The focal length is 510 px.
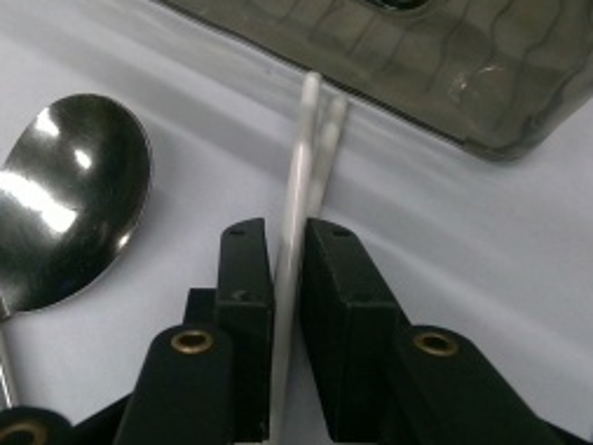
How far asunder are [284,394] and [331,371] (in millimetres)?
24

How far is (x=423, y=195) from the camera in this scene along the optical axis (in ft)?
0.41

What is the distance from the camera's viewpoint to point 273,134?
0.13 meters

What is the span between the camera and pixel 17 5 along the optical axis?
5.27 inches

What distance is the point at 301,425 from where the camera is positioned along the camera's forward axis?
3.99 inches

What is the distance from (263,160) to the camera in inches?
4.87

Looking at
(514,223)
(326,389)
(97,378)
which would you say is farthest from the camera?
(514,223)

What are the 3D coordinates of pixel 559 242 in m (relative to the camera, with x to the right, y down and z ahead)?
(0.059, 0.005, 0.123)

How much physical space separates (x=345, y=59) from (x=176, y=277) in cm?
6.4

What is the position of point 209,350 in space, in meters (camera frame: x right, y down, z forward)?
(-0.011, 0.016, 0.064)

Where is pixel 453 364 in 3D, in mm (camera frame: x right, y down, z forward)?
(19, 17, 65)

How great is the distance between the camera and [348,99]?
13.2cm

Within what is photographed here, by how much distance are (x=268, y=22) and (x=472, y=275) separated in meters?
0.07

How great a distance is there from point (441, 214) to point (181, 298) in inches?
2.47

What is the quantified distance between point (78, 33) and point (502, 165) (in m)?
0.12

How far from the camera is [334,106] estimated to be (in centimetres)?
13.0

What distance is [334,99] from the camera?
0.430ft

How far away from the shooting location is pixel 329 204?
0.398 ft

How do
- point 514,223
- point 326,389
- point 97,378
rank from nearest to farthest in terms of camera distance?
point 326,389, point 97,378, point 514,223

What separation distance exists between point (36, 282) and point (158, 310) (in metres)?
0.03

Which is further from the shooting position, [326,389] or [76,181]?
[76,181]

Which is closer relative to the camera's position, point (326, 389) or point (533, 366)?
point (326, 389)

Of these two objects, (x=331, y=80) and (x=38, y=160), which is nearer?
(x=38, y=160)
